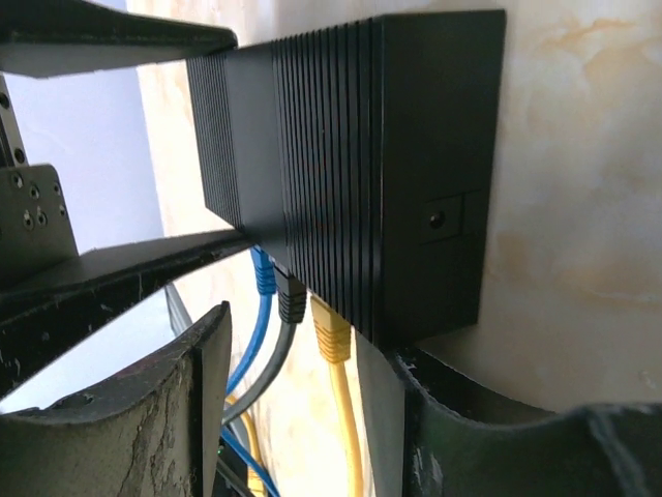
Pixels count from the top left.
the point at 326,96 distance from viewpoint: 0.095 metres
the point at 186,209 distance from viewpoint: 0.393 metres
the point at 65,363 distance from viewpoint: 0.620 metres
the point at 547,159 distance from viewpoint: 0.084 metres
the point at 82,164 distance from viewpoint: 0.539 metres
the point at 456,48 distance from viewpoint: 0.081 metres
